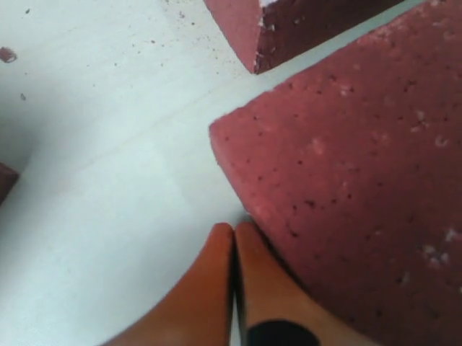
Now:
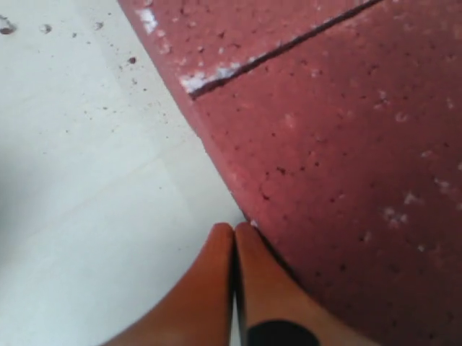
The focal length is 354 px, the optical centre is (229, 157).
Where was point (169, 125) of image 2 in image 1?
[219, 61]
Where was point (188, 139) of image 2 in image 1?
[239, 75]
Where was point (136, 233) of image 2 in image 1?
[189, 167]
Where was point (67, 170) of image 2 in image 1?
[117, 103]
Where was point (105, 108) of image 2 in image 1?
[153, 41]
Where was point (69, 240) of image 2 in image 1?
[122, 172]
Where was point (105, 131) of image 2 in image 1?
[153, 65]
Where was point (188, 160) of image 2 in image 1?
[239, 96]
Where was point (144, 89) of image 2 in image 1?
[192, 23]
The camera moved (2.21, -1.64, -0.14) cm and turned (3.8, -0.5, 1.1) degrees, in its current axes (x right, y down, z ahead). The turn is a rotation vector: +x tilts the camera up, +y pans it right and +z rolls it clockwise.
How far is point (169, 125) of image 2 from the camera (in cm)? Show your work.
Same point in image 1: (219, 61)
Lens distortion: small
With the camera's turn undone = (219, 61) rotated by (-3.8, 0.5, -1.1) degrees = (221, 86)
Disparity in x = 221 - 169 = 52 px
Pixels from centre = 221 - 229 = -8 px
Depth = (focal length * move right - pixels from centre * move ahead) / disparity = (354 * 2.21 - (-8) * (-0.14)) / 52 = (782.34 - 1.12) / 52 = 781.22 / 52 = 15.0 cm
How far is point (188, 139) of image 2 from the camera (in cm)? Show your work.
Same point in image 1: (239, 75)
Lens distortion: small
With the camera's turn undone = (239, 75) rotated by (-3.8, 0.5, -1.1) degrees = (241, 99)
Disparity in x = 241 - 188 = 53 px
Pixels from centre = 241 - 229 = 12 px
Depth = (focal length * move right - pixels from centre * move ahead) / disparity = (354 * 2.21 - 12 * (-0.14)) / 53 = (782.34 - (-1.68)) / 53 = 784.02 / 53 = 14.8 cm
